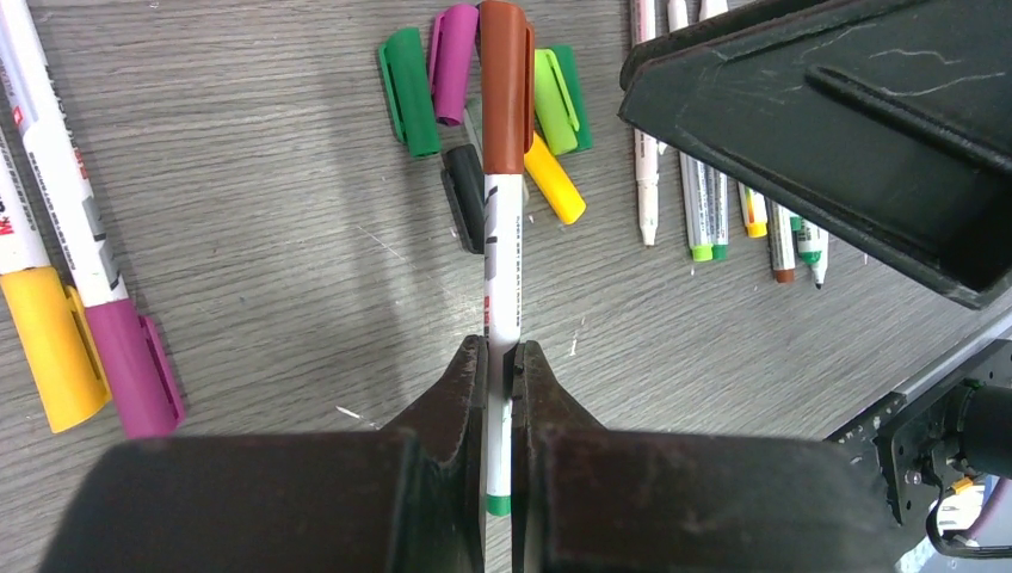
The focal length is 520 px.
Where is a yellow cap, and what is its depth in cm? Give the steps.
Location: (47, 309)
Edges: (31, 269), (85, 419)
Size in pixels = √((85 − 31)² + (419 − 269)²) = 159 px
True size ≈ 4.0 cm
Depth = focal length × true size / size in pixels = 520 × 4.0 / 159 = 13.1 cm
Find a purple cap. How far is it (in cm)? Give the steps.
Location: (455, 26)
Edges: (428, 59), (469, 66)
Size in pixels = √((469 − 428)² + (66 − 59)²) = 42 px
True size ≈ 1.5 cm
Depth = focal length × true size / size in pixels = 520 × 1.5 / 42 = 18.6 cm
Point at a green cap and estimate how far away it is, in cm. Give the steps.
Location: (402, 56)
Edges: (396, 32), (421, 155)
Size in pixels = √((421 − 396)² + (155 − 32)²) = 126 px
True size ≈ 4.1 cm
Depth = focal length × true size / size in pixels = 520 × 4.1 / 126 = 16.9 cm
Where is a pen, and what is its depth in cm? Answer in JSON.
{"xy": [128, 345], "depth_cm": 13.7}
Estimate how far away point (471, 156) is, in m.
0.185
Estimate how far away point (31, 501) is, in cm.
13.6
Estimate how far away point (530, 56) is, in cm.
13.2
